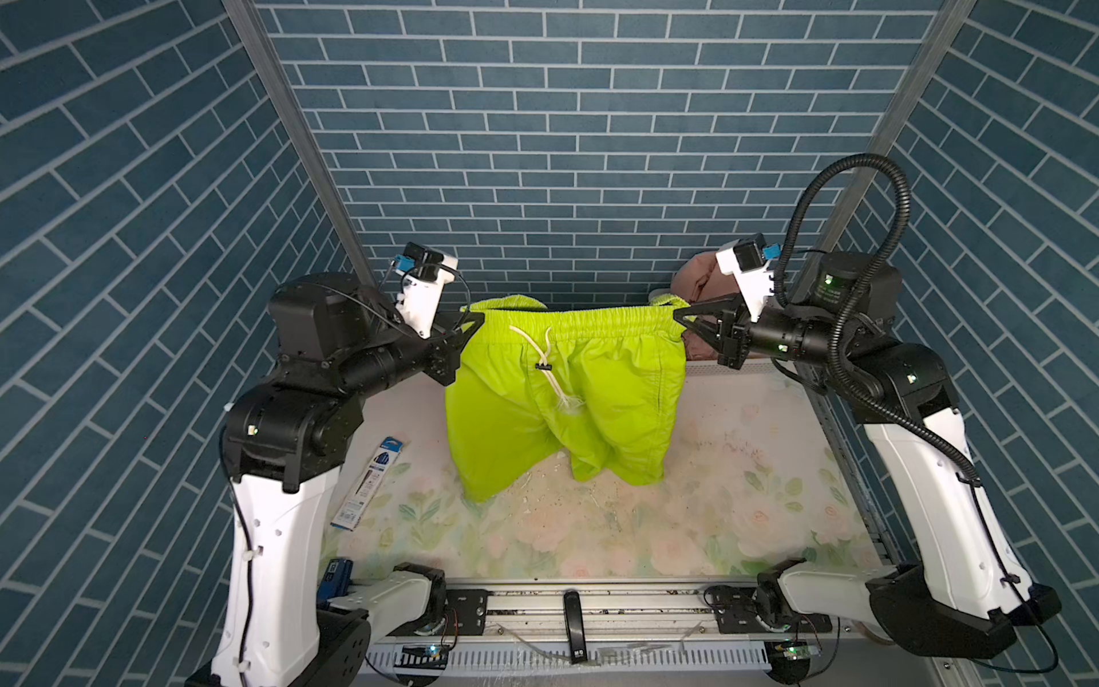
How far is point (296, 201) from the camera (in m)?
0.885
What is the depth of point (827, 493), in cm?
90.2
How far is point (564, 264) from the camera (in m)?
1.158
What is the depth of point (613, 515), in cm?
86.8
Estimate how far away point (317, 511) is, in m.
0.364
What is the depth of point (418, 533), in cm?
84.6
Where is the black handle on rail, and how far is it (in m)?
(573, 614), 0.715 m
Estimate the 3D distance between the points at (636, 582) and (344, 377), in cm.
69.2
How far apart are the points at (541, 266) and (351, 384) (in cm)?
82.6
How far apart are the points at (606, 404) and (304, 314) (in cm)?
47.0
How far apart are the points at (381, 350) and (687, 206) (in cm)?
83.8
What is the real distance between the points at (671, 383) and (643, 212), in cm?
54.4
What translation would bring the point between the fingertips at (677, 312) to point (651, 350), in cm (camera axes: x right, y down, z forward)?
-2.9, 5.1, 3.5
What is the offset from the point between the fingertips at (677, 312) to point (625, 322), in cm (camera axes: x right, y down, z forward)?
-7.0, 1.2, 0.0
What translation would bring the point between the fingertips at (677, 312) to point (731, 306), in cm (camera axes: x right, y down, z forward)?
4.8, -0.2, -6.7
